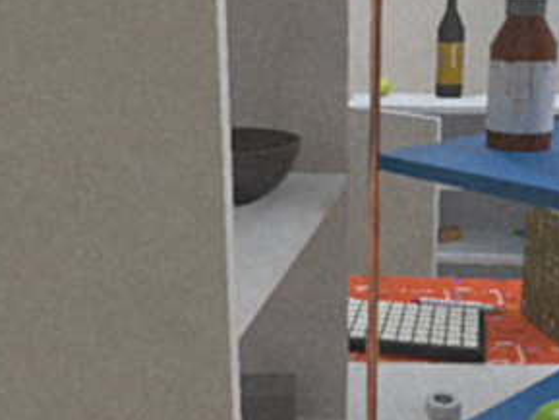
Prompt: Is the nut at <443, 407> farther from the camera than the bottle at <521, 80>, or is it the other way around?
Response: nut

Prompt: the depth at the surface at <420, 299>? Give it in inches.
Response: 39.5

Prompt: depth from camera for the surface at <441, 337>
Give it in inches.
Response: 34.1

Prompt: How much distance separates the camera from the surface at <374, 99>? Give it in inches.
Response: 21.2

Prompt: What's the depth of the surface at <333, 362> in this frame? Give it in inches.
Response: 27.5

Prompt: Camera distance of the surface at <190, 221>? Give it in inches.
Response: 13.0

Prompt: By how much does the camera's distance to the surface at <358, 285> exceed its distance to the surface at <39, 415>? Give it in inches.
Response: 27.8

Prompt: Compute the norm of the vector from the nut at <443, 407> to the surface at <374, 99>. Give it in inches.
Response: 13.4

